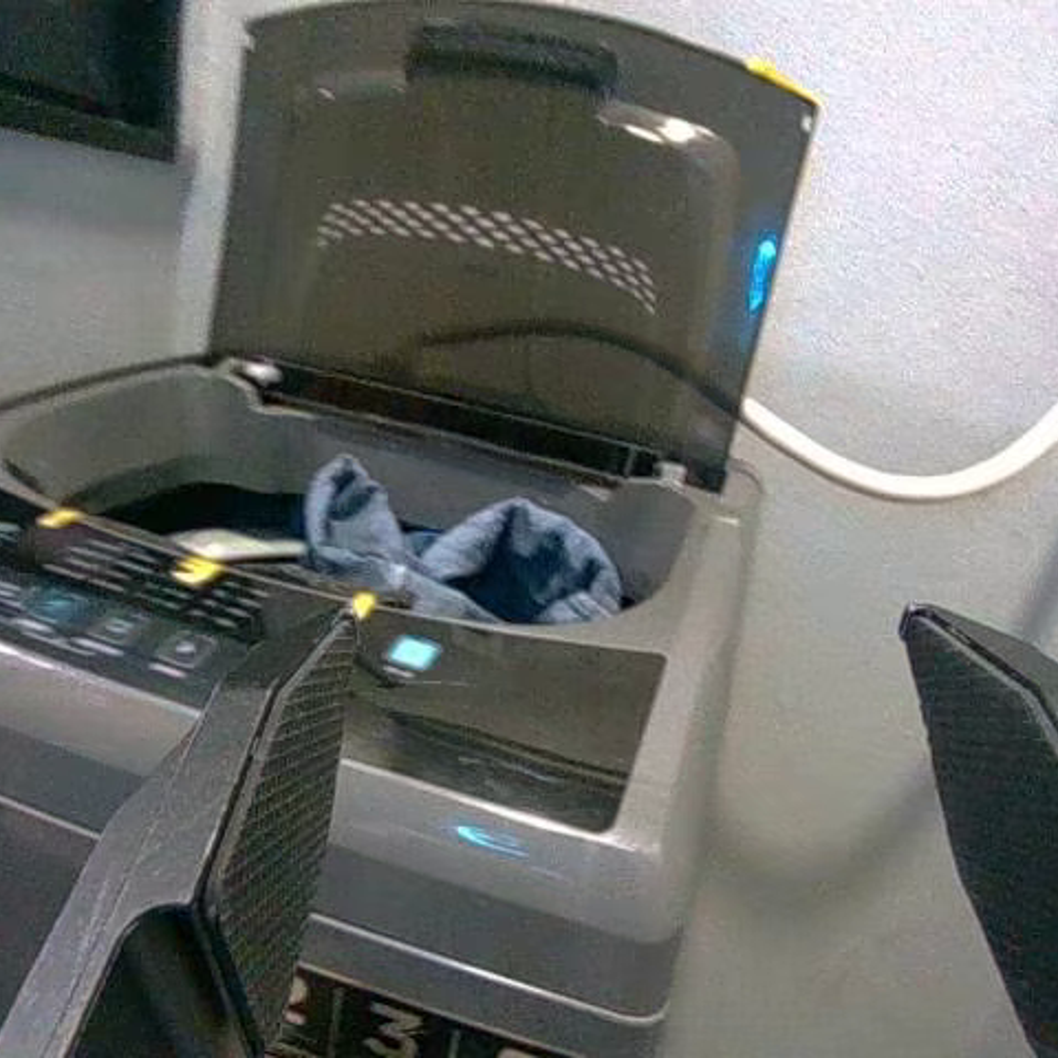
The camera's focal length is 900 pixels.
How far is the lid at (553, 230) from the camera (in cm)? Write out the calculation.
Real size ≈ 41.3 cm
Opposite edges: (238, 149), (767, 286)
Size in the image = √((767 − 238)² + (286 − 149)²) = 546 px
Depth = focal length × real size / size in the image = 900 × 41.3 / 546 = 68.1 cm
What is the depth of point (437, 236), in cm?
67.1
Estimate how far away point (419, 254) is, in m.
0.678
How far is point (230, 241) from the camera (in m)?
0.707
